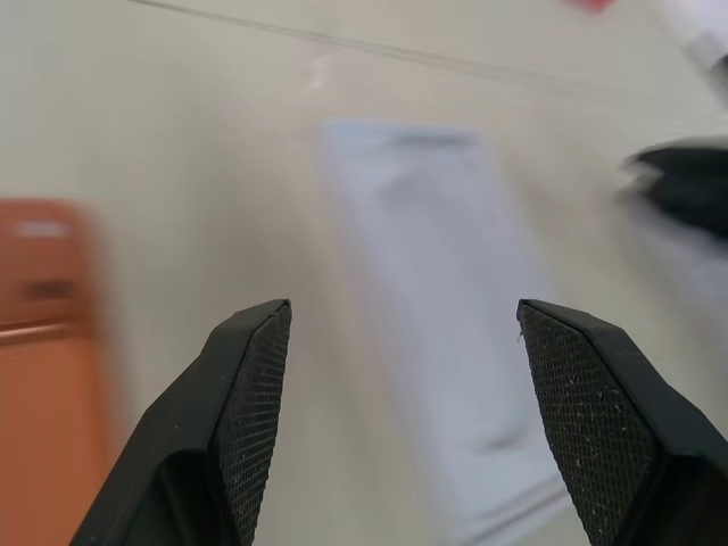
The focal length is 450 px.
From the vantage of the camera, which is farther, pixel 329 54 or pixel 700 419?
pixel 329 54

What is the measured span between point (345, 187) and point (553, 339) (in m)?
0.148

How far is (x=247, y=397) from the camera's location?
69mm

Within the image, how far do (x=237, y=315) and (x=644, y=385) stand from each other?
0.070m

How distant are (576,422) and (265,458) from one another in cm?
5.4

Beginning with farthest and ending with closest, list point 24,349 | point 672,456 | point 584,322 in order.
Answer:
1. point 24,349
2. point 584,322
3. point 672,456

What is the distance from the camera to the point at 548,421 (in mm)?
87

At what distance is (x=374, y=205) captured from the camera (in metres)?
0.218

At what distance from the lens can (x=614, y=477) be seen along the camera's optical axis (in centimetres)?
6.4

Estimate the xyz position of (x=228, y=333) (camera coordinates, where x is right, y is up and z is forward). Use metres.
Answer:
(-0.023, -0.010, 0.076)

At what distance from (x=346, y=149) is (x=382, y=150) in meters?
0.022

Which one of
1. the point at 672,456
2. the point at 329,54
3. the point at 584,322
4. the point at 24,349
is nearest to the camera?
the point at 672,456

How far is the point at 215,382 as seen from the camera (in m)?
0.065

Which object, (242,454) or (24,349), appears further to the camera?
(24,349)

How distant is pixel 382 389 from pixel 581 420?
0.363 feet

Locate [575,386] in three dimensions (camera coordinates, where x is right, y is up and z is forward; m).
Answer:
(0.036, -0.019, 0.076)

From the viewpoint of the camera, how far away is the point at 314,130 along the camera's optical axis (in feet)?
0.734

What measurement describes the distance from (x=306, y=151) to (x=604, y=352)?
17.5cm

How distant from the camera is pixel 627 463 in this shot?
6.2cm

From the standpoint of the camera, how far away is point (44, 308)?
0.446ft

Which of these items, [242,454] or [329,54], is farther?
[329,54]

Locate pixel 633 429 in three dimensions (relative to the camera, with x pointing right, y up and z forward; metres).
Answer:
(0.037, -0.021, 0.061)

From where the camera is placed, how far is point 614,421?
65 mm
